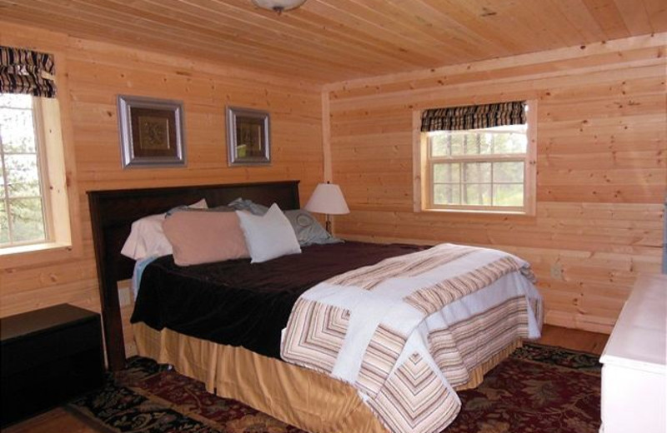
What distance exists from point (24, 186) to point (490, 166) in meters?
3.61

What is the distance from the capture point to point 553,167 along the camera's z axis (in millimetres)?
3889

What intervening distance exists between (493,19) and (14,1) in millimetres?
2668

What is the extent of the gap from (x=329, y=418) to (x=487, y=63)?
317cm

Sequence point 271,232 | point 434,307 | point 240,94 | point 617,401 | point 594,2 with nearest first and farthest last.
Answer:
1. point 617,401
2. point 434,307
3. point 594,2
4. point 271,232
5. point 240,94

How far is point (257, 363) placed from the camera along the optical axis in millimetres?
2639

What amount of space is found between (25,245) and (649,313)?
3.38m

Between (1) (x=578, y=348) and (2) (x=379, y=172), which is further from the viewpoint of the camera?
(2) (x=379, y=172)

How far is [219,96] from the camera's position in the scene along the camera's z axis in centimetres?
407

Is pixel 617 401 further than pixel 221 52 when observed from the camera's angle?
No

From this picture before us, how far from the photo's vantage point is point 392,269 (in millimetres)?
2771

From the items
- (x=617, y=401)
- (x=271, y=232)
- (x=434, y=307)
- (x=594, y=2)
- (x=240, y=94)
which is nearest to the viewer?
(x=617, y=401)

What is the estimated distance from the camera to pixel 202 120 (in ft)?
12.9

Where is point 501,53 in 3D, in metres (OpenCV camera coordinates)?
(1.35, -1.31, 3.88)

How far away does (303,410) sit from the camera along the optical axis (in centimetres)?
244

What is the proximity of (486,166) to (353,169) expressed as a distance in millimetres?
1388

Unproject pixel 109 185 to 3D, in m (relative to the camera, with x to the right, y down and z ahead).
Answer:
(-1.56, -0.22, 3.36)

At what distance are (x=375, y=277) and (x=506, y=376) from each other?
3.88 feet

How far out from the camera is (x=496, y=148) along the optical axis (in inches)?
168

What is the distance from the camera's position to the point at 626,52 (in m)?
3.50

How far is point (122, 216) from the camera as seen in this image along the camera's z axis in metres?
3.33

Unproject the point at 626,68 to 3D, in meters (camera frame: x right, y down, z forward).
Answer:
(2.14, -1.08, 3.52)
